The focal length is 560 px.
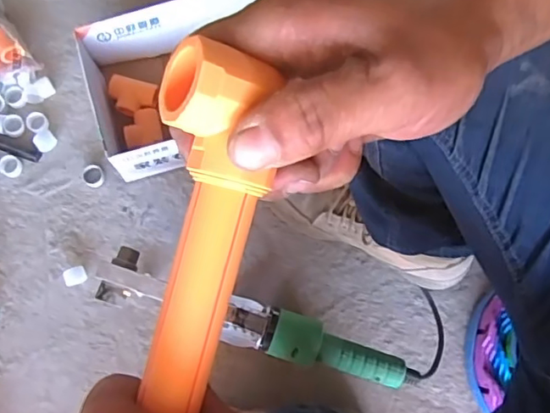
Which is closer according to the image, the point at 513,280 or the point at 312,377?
the point at 513,280

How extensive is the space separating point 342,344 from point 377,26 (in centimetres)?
49.8

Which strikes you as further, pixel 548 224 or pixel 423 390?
pixel 423 390

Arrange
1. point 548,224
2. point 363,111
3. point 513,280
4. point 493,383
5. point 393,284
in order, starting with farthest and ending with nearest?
point 393,284
point 493,383
point 513,280
point 548,224
point 363,111

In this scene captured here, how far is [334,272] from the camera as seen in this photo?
758 mm

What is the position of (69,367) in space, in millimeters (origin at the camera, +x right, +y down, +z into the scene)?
(-266, 209, 717)

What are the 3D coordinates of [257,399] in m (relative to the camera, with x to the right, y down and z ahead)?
(-0.023, 0.240, 0.707)

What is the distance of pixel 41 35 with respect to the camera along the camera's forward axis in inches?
32.19

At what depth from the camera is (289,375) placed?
0.723 metres

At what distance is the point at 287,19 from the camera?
0.667ft

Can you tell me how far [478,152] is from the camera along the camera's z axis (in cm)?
36.9

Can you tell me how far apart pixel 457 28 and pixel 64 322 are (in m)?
0.660

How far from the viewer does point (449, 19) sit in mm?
211

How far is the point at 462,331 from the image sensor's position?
751mm

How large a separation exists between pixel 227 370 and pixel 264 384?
5.0 cm

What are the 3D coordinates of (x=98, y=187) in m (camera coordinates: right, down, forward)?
(-0.246, -0.026, 0.766)

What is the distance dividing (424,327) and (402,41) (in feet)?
2.009

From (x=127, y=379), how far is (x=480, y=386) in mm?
567

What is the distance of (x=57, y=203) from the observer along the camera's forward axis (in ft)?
2.492

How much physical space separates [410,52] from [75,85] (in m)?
0.706

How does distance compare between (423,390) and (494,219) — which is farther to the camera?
(423,390)

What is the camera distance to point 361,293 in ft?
2.477

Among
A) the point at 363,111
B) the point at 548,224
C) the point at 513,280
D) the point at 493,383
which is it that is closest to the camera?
the point at 363,111
